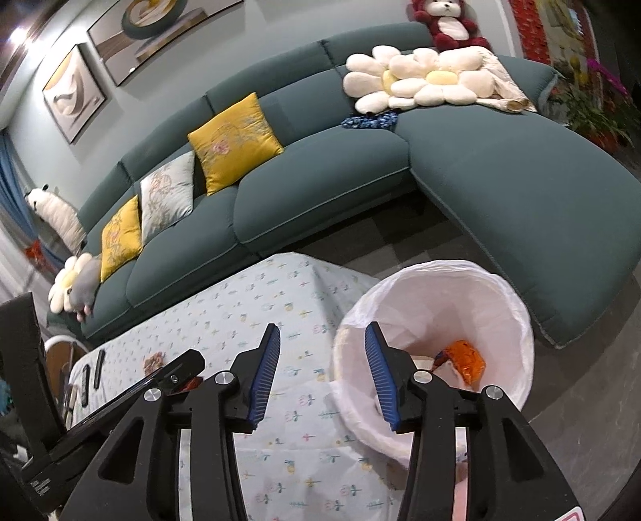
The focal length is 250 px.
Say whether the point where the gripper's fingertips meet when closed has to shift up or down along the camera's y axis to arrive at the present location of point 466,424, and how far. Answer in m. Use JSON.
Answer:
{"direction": "down", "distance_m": 0.019}

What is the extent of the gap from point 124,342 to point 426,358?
81.5cm

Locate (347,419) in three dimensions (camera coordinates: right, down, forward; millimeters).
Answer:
(29, 166, 238)

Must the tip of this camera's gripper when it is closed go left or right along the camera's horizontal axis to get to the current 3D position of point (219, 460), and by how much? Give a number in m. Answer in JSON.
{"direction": "left", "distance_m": 0.029}

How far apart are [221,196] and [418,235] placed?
2.945 feet

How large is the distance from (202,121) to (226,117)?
0.838 feet

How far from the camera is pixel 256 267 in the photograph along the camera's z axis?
20.78 inches

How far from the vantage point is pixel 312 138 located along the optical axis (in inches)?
41.07

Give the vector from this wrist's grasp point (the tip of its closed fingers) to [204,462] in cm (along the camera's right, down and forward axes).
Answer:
(-3.3, 1.5, -8.3)

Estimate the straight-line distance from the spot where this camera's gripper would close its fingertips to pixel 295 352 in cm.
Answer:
24.7

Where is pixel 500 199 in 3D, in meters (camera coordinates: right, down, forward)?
(0.410, -0.160, 0.446)

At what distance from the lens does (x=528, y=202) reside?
15.79 inches

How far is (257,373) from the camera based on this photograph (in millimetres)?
87

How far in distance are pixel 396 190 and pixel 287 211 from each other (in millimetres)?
408

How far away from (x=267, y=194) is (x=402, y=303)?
2.237ft

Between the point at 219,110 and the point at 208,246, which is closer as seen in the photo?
the point at 208,246

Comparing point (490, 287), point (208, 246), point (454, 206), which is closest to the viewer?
point (490, 287)

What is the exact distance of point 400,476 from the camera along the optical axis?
0.812 ft

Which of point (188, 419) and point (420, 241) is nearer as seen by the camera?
point (188, 419)

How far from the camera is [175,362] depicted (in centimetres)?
14.2

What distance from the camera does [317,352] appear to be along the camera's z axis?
1.128ft

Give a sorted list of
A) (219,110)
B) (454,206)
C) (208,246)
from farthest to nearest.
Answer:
(219,110) → (208,246) → (454,206)

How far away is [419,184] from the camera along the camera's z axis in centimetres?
76.8

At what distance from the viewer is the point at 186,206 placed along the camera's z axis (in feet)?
3.417

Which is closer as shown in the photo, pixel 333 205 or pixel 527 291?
pixel 527 291

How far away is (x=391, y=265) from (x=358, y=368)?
704mm

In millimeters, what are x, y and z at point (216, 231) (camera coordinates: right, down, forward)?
(-405, -145, 887)
